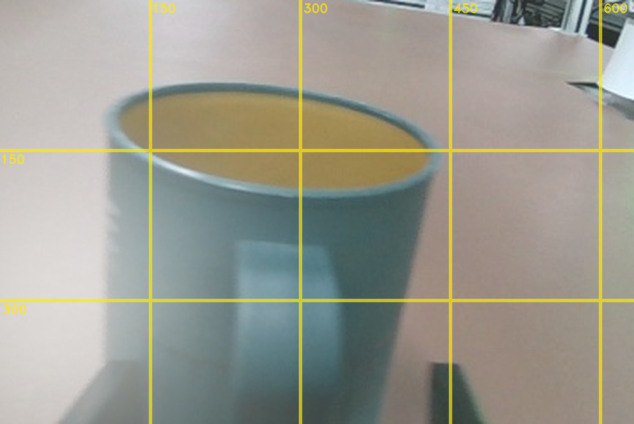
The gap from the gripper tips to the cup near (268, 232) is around 0.062 m.
